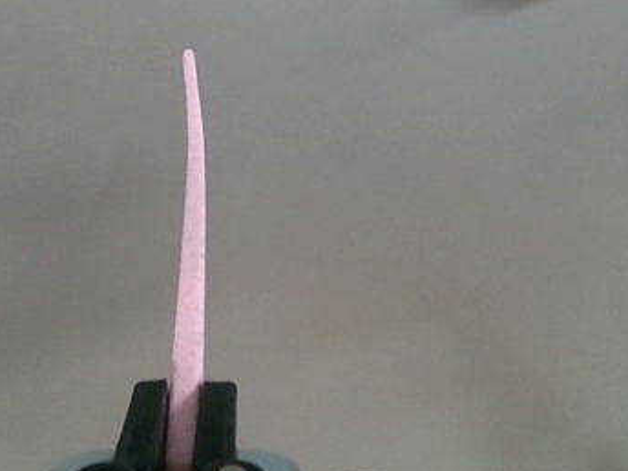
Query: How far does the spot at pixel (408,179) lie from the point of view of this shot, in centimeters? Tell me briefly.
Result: Close to 60.9 cm.
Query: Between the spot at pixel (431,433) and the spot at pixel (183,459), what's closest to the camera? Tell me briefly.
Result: The spot at pixel (183,459), by the look of it.
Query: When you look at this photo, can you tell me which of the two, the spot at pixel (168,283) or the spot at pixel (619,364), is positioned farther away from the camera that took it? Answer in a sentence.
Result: The spot at pixel (619,364) lies farther out.
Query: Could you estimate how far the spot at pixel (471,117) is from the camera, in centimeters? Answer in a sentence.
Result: That's 60.2 cm.
